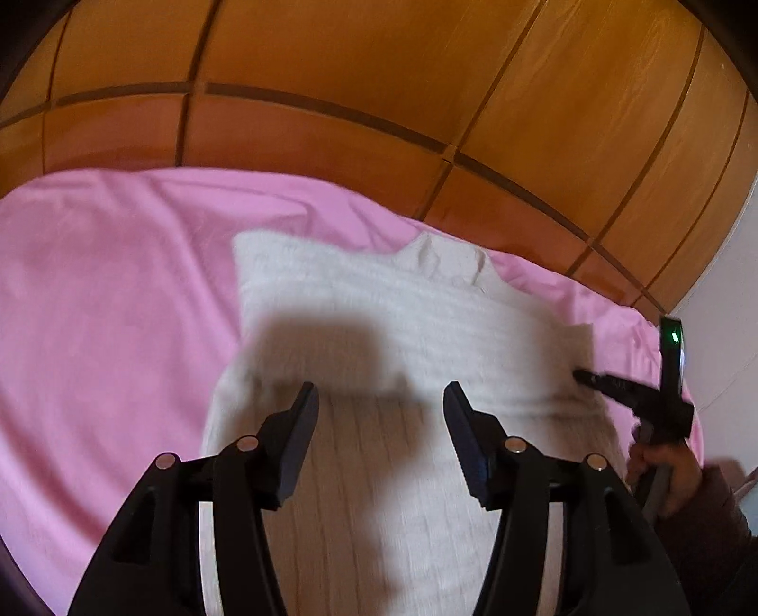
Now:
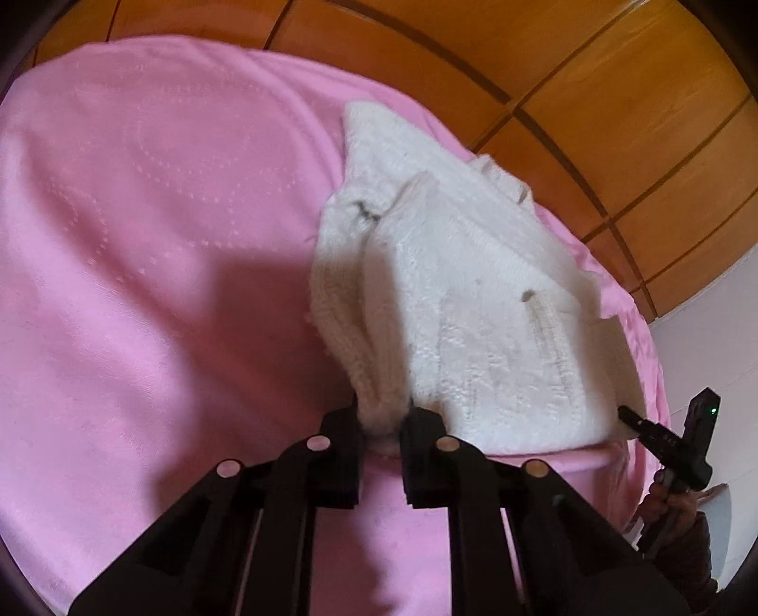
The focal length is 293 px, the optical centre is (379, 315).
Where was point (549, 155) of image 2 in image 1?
[507, 195]
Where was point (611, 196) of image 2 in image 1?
[588, 215]
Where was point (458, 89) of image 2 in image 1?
[380, 155]
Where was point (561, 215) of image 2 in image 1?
[538, 254]
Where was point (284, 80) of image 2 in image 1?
[180, 217]
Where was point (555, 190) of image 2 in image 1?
[524, 230]
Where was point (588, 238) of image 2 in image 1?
[574, 267]
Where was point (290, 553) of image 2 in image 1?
on the gripper
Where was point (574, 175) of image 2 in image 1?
[542, 207]
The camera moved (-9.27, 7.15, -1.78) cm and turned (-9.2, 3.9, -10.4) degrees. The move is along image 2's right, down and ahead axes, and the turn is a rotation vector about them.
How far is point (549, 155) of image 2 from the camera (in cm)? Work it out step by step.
In image 1: (507, 195)
Lens distortion: too large to triangulate
Depth ≈ 39.8 cm
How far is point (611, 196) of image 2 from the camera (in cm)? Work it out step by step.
In image 1: (588, 215)
Lens distortion: too large to triangulate
Depth ≈ 44.2 cm
